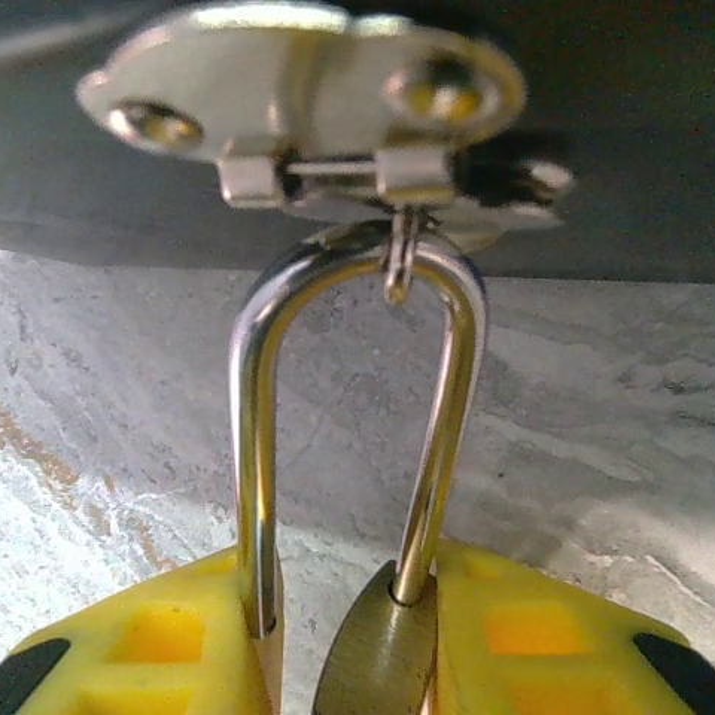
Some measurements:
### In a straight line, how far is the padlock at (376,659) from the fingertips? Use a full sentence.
The padlock at (376,659) sits 0.016 metres from the gripper's fingertips.

